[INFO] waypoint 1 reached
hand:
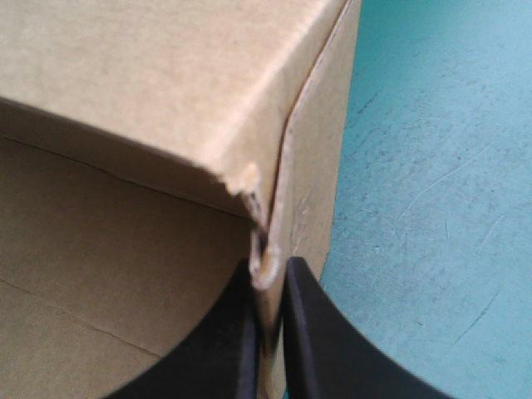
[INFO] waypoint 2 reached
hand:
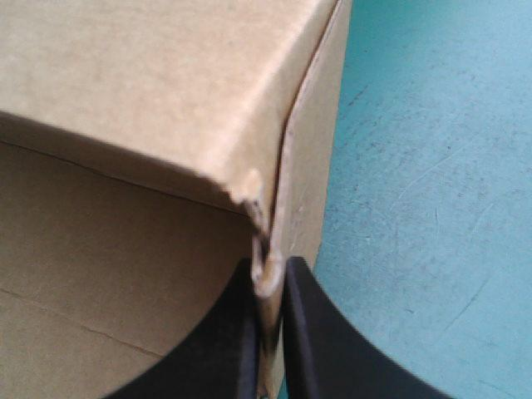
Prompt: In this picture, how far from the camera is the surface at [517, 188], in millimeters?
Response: around 274 millimeters

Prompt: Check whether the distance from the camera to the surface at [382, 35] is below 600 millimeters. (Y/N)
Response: Y

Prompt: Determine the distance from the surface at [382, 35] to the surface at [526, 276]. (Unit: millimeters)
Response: around 217 millimeters

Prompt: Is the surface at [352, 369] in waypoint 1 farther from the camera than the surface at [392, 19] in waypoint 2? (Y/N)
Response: N

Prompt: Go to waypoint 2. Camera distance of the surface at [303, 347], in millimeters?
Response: around 75 millimeters

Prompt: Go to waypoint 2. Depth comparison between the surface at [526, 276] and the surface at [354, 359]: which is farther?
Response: the surface at [526, 276]

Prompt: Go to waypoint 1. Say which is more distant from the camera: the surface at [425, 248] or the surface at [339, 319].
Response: the surface at [425, 248]

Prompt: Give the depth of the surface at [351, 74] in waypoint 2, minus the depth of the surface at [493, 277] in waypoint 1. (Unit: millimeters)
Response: 86 millimeters

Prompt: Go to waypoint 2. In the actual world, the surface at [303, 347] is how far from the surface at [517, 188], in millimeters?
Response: around 256 millimeters

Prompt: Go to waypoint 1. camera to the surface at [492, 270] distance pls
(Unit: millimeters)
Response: around 252 millimeters

